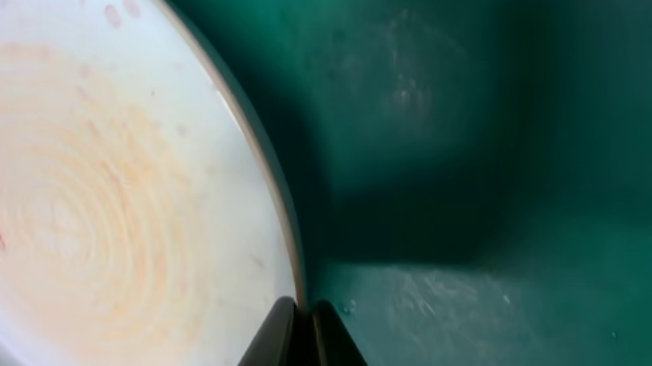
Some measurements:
<question>At what distance from the camera does the plate located at (78, 232) appear? (Unit: millimetres) Just the number.</question>
<answer>127</answer>
<question>At what distance from the camera does the tray floor located at (521, 192) appear? (Unit: millimetres) Just the number.</question>
<answer>94</answer>
<question>At what distance from the camera does pixel (54, 318) appear? (Unit: millimetres) Just the number.</question>
<answer>143</answer>
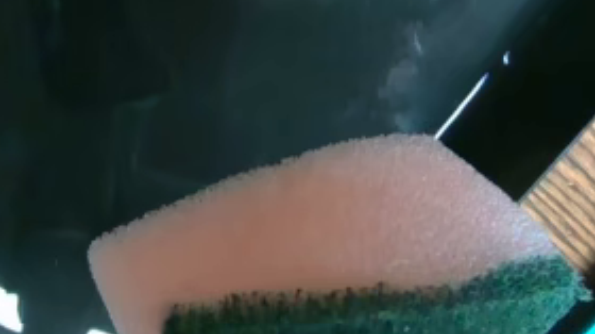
<question>At what distance from the camera does pixel (241, 56) appear? (Unit: millimetres) Just the number.</question>
<answer>186</answer>
<question>At what distance from the camera does pixel (113, 190) appear? (Unit: millimetres) Just the number.</question>
<answer>192</answer>
<question>At what distance from the camera does pixel (587, 167) appear? (Unit: millimetres) Just the number.</question>
<answer>222</answer>
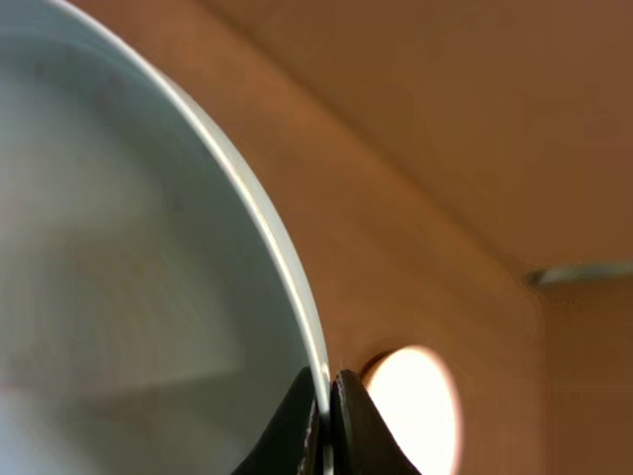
<question>At what distance from the camera does the pale mint plate located at (81, 251) appear? (Unit: millimetres) Just the number.</question>
<answer>123</answer>
<question>At what distance from the camera does pixel (82, 446) appear? (Unit: millimetres) Just the number.</question>
<answer>131</answer>
<question>At what distance from the camera does pixel (434, 141) appear? (Unit: millimetres) Just the number.</question>
<answer>557</answer>
